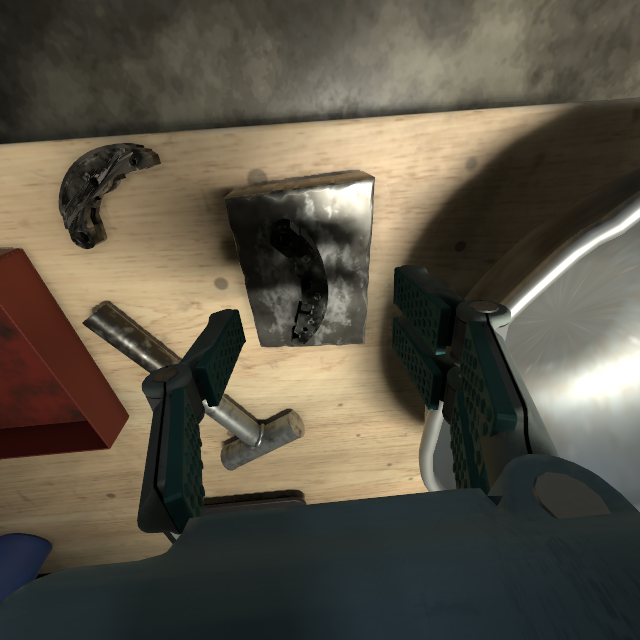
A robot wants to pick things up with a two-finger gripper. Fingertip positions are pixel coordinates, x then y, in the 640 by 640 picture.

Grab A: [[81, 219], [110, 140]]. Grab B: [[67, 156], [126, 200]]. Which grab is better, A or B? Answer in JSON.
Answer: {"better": "B", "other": "too_narrow"}

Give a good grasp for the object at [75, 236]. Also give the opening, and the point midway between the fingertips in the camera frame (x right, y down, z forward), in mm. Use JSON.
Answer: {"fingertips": [[60, 154], [127, 206]], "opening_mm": 44, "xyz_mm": [-149, -92, 190]}

